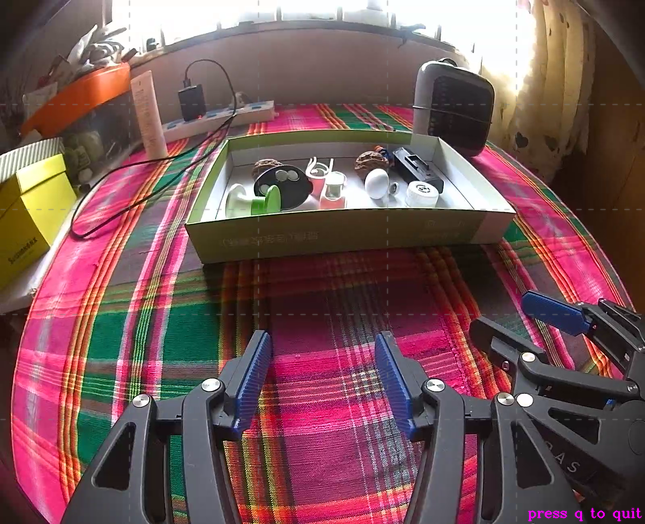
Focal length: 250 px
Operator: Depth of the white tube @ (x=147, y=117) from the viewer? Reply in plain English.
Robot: In camera coordinates, the white tube @ (x=147, y=117) has a depth of 23.3 centimetres.
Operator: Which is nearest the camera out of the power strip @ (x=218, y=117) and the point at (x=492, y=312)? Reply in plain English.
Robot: When the power strip @ (x=218, y=117) and the point at (x=492, y=312) are compared by distance to the camera, the closer is the point at (x=492, y=312).
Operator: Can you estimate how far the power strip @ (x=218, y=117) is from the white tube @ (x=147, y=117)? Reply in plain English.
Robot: distance from the white tube @ (x=147, y=117) to the power strip @ (x=218, y=117) is roughly 13.6 centimetres
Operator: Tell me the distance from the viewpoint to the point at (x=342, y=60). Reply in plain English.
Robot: The point at (x=342, y=60) sits 41.9 centimetres from the camera.
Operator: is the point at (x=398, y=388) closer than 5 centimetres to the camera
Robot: No.
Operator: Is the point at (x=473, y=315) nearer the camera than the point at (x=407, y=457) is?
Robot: No.
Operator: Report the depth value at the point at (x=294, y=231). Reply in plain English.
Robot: The image puts the point at (x=294, y=231) at a depth of 14.4 centimetres.
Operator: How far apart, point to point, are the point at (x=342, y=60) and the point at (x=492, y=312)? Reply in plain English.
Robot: The distance separating the point at (x=342, y=60) and the point at (x=492, y=312) is roughly 59.9 centimetres.
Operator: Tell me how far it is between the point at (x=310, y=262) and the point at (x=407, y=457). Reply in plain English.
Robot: The point at (x=310, y=262) and the point at (x=407, y=457) sit about 12.7 centimetres from each other.
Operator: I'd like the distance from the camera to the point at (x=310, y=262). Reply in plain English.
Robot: Looking through the camera, the point at (x=310, y=262) is about 15.9 centimetres away.
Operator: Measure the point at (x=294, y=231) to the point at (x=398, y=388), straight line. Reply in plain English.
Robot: The 3D distance between the point at (x=294, y=231) and the point at (x=398, y=388) comes to 10.3 centimetres.
